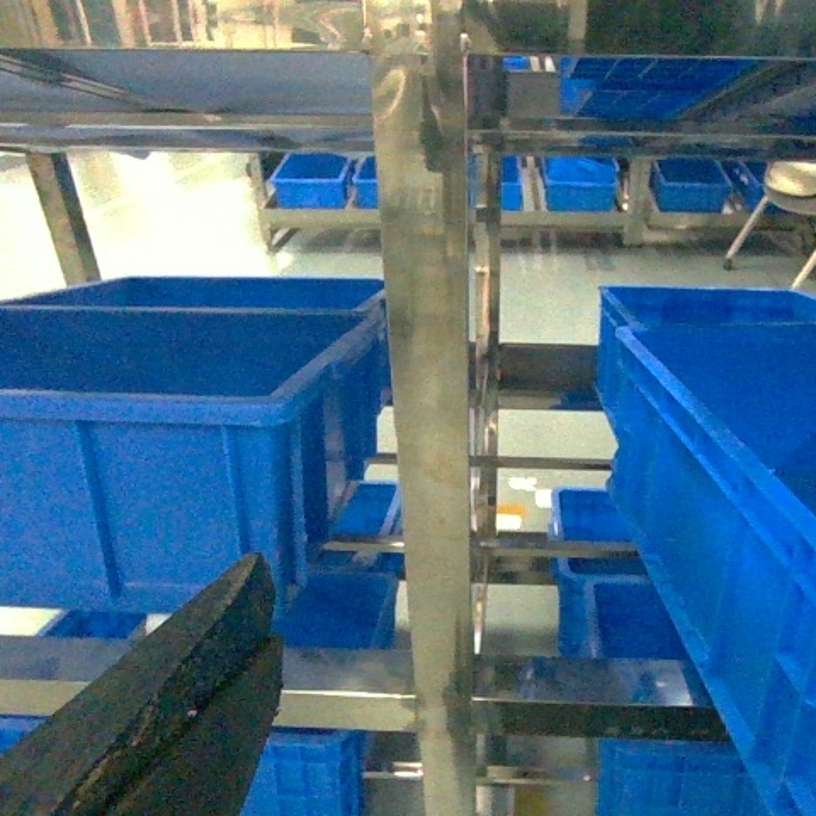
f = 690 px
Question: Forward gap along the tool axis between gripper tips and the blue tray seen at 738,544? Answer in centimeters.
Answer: approximately 22.1 centimetres

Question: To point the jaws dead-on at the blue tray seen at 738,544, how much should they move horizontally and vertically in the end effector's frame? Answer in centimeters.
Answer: right: 12.5 centimetres; down: 18.4 centimetres

